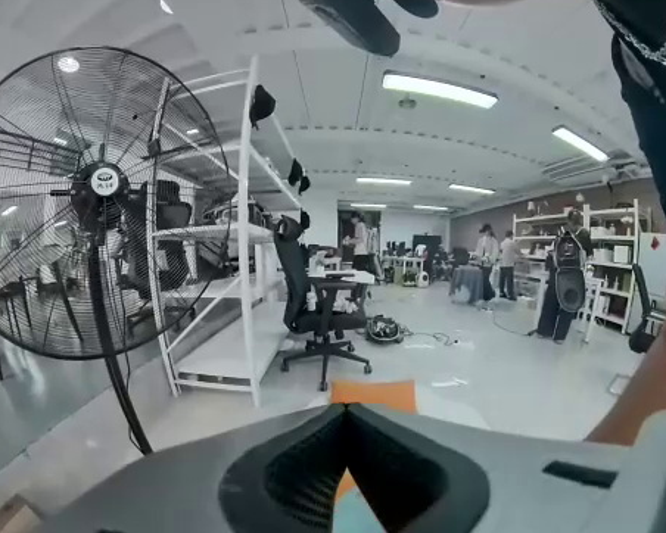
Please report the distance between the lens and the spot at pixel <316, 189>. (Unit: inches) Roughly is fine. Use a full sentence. From the lens, the spot at pixel <316, 189> is about 216 in away.
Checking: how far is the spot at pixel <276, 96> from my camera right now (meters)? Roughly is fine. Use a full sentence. The distance from the camera to the spot at pixel <276, 96> is 2.62 m.
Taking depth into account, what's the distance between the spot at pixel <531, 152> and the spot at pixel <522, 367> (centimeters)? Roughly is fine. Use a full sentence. A straight line from the spot at pixel <531, 152> to the spot at pixel <522, 367> would be 412 cm long.
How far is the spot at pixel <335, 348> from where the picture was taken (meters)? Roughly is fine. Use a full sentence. Looking through the camera, the spot at pixel <335, 348> is about 1.66 m away.
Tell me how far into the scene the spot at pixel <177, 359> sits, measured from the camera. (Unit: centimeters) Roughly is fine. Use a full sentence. Along the camera's viewing axis, the spot at pixel <177, 359> is 130 cm out.
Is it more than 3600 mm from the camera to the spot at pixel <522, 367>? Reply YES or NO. NO
